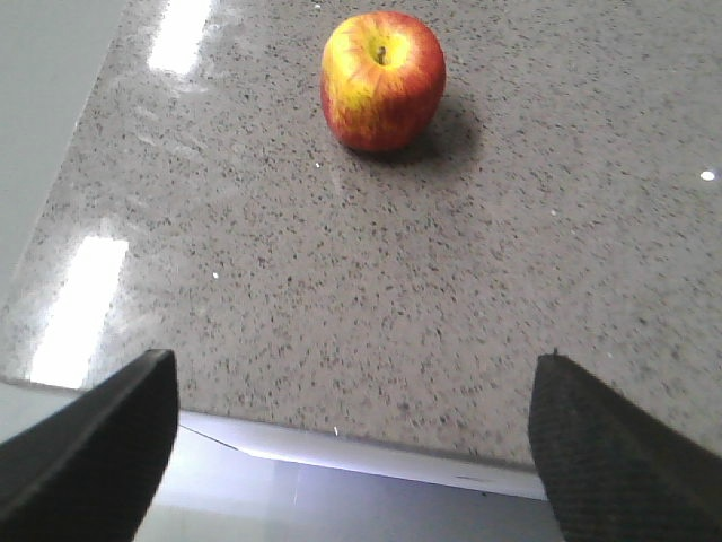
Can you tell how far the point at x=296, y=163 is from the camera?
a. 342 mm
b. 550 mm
a.
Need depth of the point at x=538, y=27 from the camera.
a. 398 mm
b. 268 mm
a.
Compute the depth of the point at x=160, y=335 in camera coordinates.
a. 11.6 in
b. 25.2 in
a.
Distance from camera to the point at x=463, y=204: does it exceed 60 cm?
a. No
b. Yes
a.
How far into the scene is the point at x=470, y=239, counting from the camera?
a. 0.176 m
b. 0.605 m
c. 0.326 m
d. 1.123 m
c.
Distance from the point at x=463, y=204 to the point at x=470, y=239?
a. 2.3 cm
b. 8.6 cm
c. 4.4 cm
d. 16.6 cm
a.
